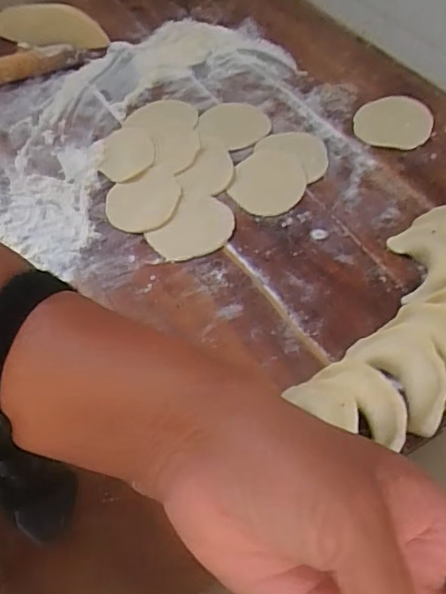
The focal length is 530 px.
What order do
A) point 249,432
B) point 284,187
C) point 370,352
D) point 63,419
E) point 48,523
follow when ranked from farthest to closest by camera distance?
point 284,187
point 370,352
point 48,523
point 63,419
point 249,432

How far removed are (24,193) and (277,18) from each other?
0.385 meters

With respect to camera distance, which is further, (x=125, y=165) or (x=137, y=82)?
(x=137, y=82)

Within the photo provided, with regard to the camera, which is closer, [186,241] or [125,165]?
[186,241]

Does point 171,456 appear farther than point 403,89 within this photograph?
No

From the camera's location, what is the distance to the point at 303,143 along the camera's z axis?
53.0cm

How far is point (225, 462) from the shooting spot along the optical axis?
0.582 ft

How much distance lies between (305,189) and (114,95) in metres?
0.259

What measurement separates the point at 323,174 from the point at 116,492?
332 mm

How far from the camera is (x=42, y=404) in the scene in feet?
0.675

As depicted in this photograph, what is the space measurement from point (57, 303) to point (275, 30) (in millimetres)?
571

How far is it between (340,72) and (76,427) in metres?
0.525

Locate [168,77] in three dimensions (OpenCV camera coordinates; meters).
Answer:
(-0.063, -0.252, 0.620)

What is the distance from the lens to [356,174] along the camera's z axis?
50.7cm

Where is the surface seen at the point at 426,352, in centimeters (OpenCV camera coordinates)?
(13.5, 3.7, 35.9)

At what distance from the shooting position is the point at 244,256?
456 mm

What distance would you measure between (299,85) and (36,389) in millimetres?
494

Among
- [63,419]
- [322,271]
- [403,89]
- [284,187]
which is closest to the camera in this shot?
[63,419]

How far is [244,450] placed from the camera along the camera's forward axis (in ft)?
0.571

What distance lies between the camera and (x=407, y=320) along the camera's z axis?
0.382 metres

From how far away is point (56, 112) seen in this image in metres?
0.581

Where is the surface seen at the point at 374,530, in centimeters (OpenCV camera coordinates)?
(4.4, 6.9, 15.6)

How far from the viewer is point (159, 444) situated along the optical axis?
7.64 inches
